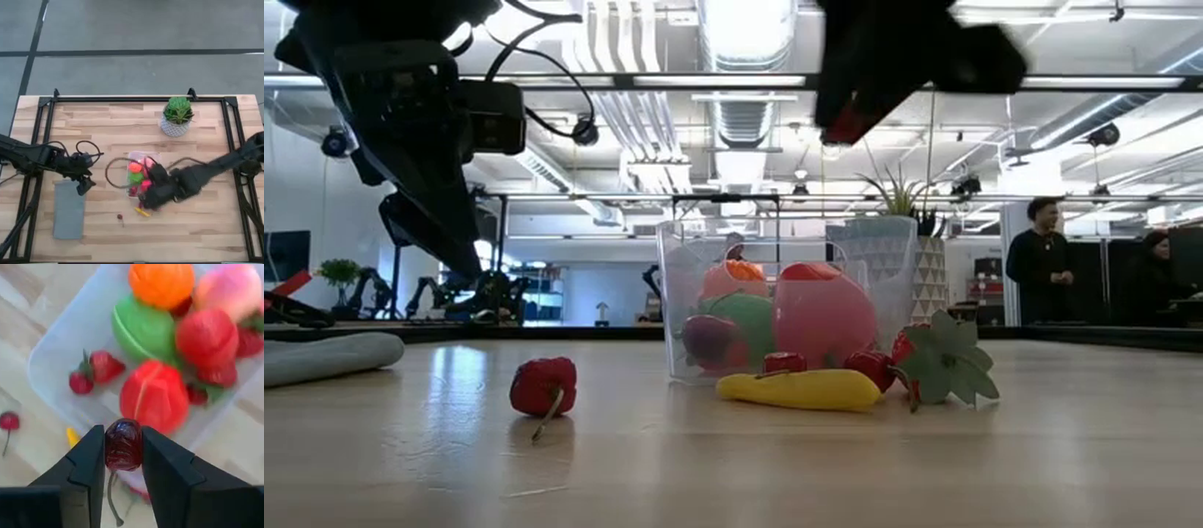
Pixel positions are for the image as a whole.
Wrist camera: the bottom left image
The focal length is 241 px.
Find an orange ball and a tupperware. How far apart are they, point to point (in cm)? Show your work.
Orange ball: at (160, 282), depth ≈ 18.4 cm
Tupperware: at (64, 337), depth ≈ 27.1 cm
Difference across the image ≈ 9.2 cm
Depth difference = 27.1 - 18.4 = 8.7 cm
Distance = √(difference across the image² + depth difference²) = √(9.2² + 8.7²) = 12.7 cm
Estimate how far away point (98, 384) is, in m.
0.256
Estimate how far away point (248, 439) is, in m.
0.217
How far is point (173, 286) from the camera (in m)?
0.185
